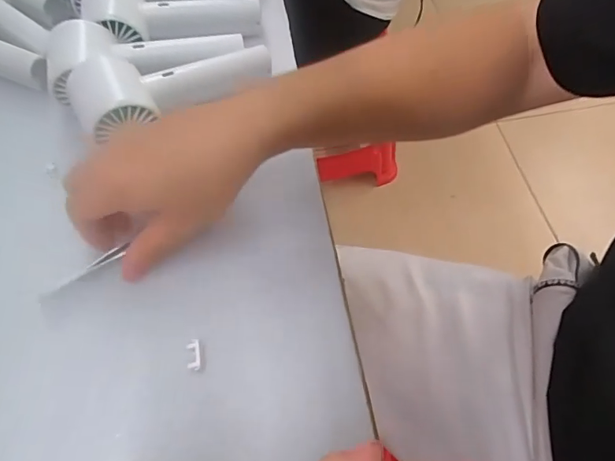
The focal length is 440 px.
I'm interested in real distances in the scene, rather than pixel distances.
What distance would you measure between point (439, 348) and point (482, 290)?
3.01 inches

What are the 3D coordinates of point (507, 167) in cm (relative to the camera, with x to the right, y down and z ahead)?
(48.6, -15.2, 106.2)

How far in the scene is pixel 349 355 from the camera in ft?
0.925

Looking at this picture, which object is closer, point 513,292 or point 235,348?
point 235,348

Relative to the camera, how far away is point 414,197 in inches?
43.49

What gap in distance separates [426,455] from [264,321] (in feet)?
0.761

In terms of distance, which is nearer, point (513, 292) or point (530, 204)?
point (513, 292)

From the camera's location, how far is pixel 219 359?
11.07 inches

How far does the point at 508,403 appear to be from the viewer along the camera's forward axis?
41.8 centimetres

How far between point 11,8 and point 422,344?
503 millimetres

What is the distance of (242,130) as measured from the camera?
250mm

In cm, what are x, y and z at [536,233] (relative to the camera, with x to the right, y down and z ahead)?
(58.4, 0.7, 111.1)

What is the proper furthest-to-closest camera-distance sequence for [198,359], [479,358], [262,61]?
[479,358], [262,61], [198,359]

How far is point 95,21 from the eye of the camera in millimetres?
368

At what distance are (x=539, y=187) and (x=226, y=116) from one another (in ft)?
3.393

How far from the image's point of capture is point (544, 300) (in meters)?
0.395

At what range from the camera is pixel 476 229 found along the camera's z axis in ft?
3.702

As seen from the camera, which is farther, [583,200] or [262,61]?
[583,200]

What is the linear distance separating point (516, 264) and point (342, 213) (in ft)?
1.552

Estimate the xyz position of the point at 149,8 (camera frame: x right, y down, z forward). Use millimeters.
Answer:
(-139, -195, 397)

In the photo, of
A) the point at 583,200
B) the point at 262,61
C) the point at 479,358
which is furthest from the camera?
the point at 583,200

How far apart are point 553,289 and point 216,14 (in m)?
0.396

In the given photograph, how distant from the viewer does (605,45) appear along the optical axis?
255mm
